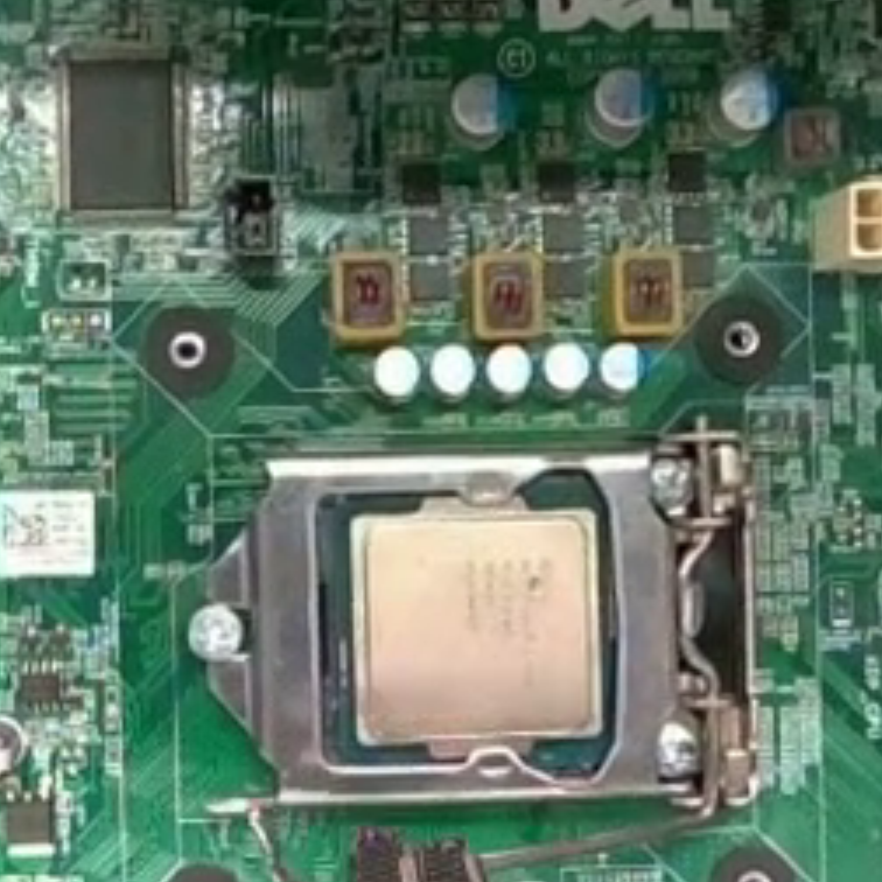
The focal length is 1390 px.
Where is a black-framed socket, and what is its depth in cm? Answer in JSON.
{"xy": [257, 649], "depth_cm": 18.5}
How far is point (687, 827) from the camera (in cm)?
18.9
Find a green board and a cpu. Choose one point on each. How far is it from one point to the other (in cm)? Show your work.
Green board: pixel (12, 120), depth: about 18.6 cm
Cpu: pixel (470, 617), depth: about 18.2 cm
Offset across the image: about 9.0 cm
Depth offset = 18.6 - 18.2 = 0.4 cm
Distance = sqrt(offset across the image^2 + depth offset^2) = sqrt(9.0^2 + 0.4^2) = 9.0 cm
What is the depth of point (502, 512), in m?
0.183
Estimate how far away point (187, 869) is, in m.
0.186
